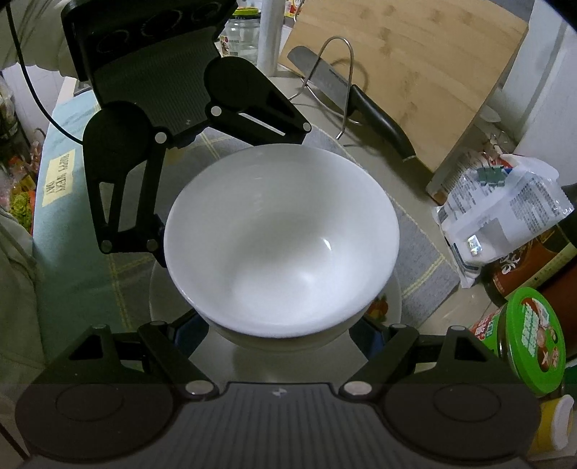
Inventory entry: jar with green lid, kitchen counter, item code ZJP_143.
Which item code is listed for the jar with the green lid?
ZJP_143

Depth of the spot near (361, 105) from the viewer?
Approx. 30.5 cm

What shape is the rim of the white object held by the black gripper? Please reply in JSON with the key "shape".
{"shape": "round"}

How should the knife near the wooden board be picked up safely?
By its black handle

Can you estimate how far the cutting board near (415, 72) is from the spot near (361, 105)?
Approx. 8.9 cm

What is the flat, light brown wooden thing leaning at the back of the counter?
A cutting board

